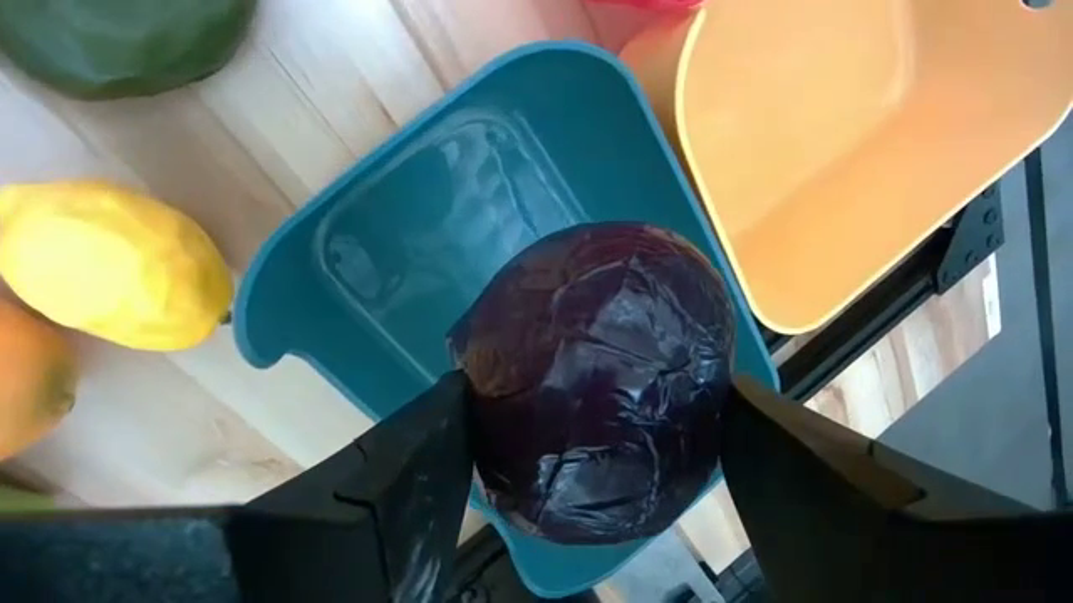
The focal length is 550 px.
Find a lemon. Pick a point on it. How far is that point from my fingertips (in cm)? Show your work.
Where the fingertips would meet: at (596, 397), depth: about 10.9 cm
Lemon: at (113, 265), depth: about 16.4 cm
Forward = object depth - fingertip depth = 16.4 - 10.9 = 5.5 cm
Right of the fingertips: about -14.2 cm
Down from the fingertips: about -3.0 cm
Distance = sqrt(forward^2 + right^2 + down^2) = sqrt(5.5^2 + (-14.2)^2 + (-3.0)^2) = 15.5 cm
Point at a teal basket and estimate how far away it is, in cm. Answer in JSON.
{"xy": [539, 156], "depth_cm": 24.2}
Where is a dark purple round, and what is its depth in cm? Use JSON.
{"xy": [590, 340], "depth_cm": 8.7}
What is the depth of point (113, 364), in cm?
21.2
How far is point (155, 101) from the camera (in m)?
0.19
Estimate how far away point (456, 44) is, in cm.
21.8
